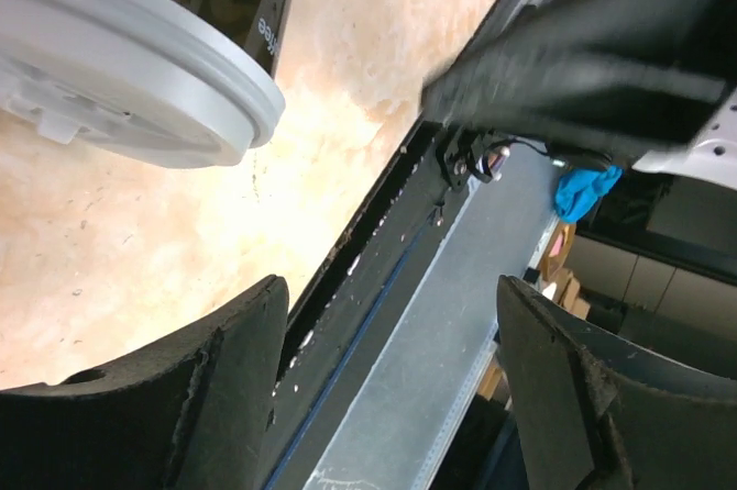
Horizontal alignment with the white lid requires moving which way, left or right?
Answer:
Looks like left.
